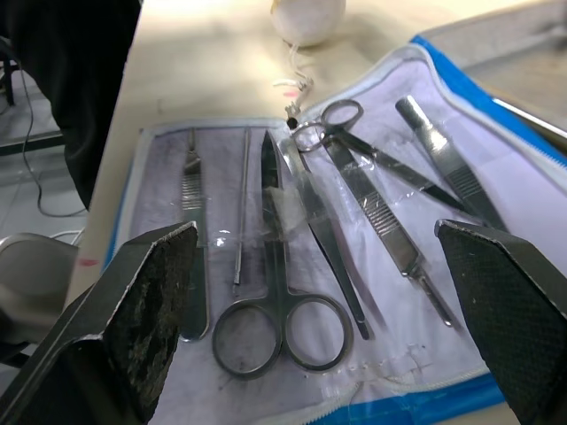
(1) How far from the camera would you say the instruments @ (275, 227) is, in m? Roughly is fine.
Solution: 0.15 metres
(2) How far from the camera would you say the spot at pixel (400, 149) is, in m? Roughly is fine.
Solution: 0.17 metres
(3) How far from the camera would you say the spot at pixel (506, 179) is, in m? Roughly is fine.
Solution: 0.15 metres
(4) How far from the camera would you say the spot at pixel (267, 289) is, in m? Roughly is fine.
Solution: 0.13 metres
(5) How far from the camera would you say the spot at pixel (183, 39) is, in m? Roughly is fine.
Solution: 0.34 metres
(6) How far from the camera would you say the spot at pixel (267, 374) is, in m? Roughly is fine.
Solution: 0.11 metres
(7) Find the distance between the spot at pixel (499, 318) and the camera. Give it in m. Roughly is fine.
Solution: 0.07 metres
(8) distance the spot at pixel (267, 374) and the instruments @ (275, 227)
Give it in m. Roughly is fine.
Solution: 0.06 metres
